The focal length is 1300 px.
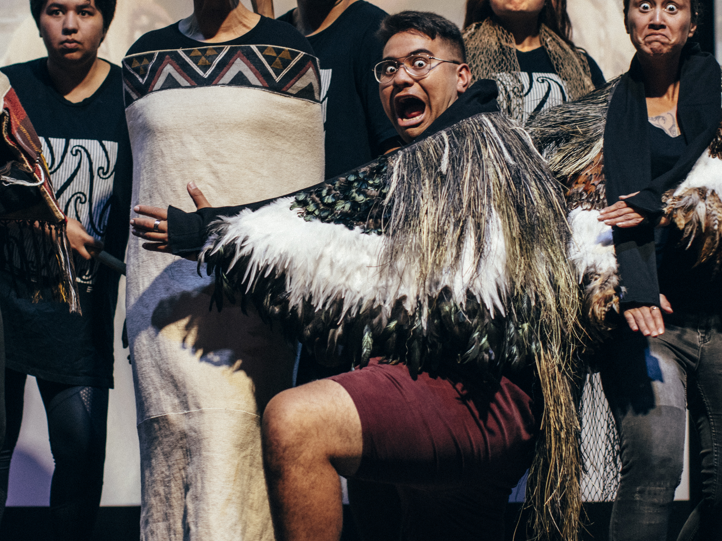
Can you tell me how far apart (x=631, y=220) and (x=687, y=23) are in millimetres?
479

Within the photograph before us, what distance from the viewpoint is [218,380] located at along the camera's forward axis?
2476 mm

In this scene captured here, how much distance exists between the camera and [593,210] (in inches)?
103

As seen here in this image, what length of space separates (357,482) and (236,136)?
2.77 ft

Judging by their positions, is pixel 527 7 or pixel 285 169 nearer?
pixel 285 169

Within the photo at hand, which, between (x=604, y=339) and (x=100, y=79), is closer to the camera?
(x=604, y=339)

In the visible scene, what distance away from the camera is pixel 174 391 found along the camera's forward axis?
249 centimetres

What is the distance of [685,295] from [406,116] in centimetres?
70

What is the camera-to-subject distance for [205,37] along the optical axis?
2.58 metres

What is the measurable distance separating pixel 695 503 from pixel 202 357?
42.9 inches

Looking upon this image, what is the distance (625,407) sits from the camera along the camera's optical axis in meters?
2.64

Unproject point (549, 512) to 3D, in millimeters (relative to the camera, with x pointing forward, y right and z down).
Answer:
(2487, 351, 451)

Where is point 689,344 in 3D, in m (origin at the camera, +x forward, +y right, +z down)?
(2.69, 0.66, 0.15)

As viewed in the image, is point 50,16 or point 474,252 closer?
point 474,252

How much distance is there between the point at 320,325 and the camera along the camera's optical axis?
233cm

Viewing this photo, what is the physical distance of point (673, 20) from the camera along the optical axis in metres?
2.68

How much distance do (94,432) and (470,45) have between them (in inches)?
51.0

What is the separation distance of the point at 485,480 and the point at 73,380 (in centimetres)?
110

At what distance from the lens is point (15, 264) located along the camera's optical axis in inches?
109

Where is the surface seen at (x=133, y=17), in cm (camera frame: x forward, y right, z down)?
(404, -72, -80)

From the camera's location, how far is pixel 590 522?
2.96 m
